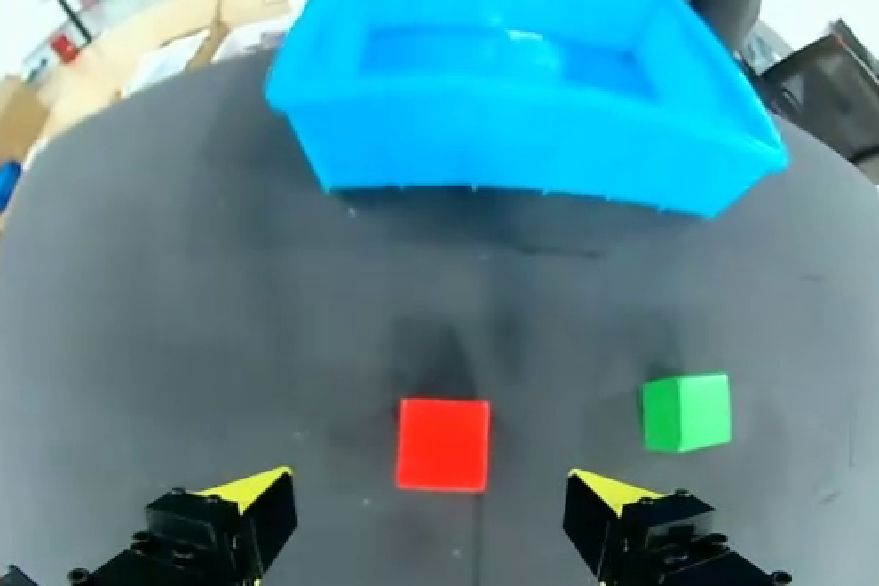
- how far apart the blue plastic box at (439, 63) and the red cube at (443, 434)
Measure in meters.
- The straight-line distance between the blue plastic box at (439, 63) and the red cube at (443, 434) is 0.213 m.
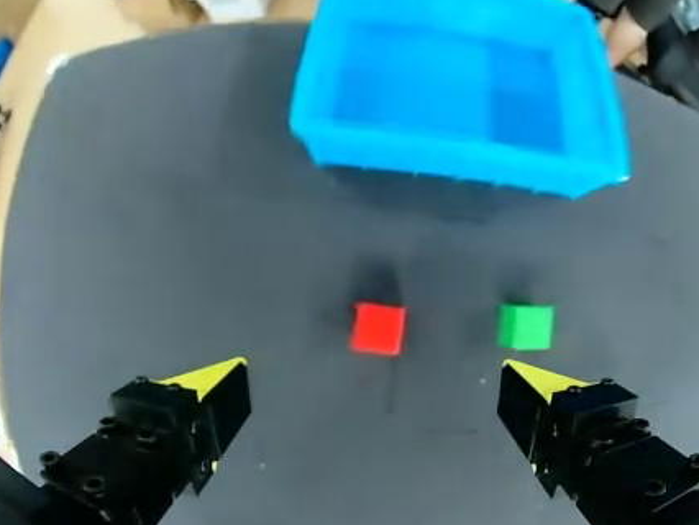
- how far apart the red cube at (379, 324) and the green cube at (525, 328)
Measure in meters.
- The straight-line distance between the red cube at (379, 324) and the green cube at (525, 328) is 0.101 m.
